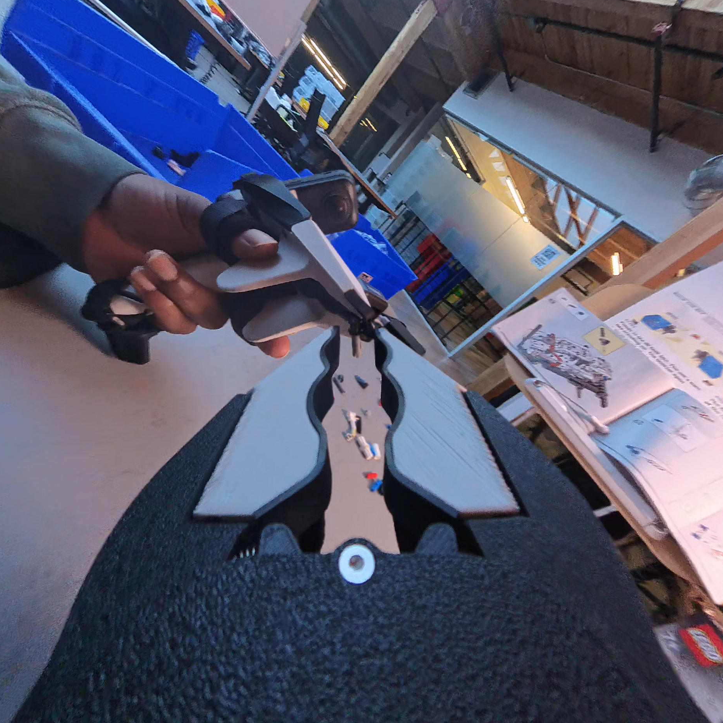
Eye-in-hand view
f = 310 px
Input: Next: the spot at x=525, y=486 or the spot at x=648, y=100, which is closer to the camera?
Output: The spot at x=525, y=486
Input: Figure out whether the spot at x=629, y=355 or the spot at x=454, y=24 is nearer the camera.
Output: The spot at x=629, y=355
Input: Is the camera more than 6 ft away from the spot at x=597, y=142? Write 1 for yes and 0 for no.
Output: 1
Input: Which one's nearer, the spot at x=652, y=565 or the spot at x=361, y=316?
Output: The spot at x=361, y=316
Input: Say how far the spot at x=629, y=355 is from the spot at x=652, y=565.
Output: 4.9 ft
